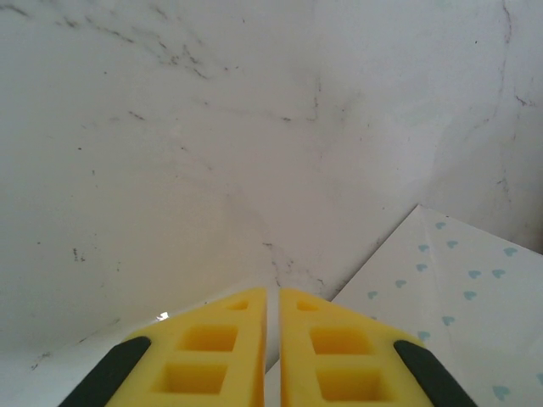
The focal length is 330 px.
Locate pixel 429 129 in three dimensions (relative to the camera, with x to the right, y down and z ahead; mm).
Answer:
(61, -28, 126)

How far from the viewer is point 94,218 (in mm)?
74

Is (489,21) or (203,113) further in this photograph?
(489,21)

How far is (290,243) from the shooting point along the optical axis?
0.352ft

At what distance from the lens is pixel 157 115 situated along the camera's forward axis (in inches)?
2.93

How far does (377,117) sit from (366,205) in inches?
1.23

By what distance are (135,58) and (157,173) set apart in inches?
0.99

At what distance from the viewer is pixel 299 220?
0.349 feet

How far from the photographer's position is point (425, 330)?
101 millimetres

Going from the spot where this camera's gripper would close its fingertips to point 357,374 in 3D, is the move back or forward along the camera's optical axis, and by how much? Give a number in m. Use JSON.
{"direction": "back", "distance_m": 0.039}

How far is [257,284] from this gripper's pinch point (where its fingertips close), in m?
0.012

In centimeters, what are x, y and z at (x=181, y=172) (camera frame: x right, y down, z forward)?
(-2.2, -0.7, 8.2)

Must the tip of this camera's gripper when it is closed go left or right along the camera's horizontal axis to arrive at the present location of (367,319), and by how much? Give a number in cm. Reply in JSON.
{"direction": "right", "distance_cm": 2.0}

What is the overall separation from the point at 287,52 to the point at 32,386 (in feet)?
0.341

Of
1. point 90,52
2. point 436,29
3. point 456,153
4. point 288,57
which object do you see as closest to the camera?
point 90,52

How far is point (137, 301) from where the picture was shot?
8.6 centimetres

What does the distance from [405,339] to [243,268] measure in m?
0.051

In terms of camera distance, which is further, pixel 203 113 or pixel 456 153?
pixel 456 153

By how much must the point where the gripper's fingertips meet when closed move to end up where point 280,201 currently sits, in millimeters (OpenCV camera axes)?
(2, -30, 5)

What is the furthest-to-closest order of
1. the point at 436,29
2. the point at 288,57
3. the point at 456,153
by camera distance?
the point at 456,153
the point at 436,29
the point at 288,57

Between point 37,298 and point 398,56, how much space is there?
12.0 centimetres

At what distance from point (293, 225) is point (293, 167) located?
1.9 centimetres

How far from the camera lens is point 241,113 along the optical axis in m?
0.085

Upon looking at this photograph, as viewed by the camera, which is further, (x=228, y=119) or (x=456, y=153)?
(x=456, y=153)

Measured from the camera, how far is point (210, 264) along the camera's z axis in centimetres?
9.4

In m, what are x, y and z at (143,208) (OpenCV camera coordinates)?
(-0.030, 0.001, 0.080)

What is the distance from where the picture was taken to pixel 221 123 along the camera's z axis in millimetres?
83
